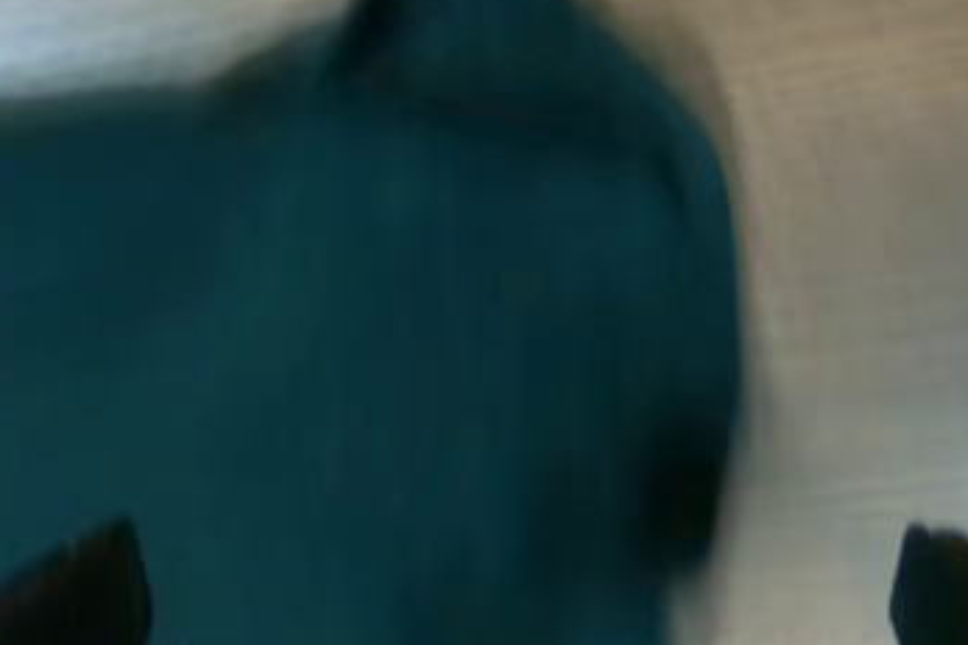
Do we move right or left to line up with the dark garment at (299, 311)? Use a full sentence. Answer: The dark garment at (299, 311) is positioned to the gripper's left.
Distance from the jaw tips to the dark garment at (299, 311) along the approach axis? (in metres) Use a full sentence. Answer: Moving straight along its axis, the tool tip reaches the level of the dark garment at (299, 311) after 0.068 metres.
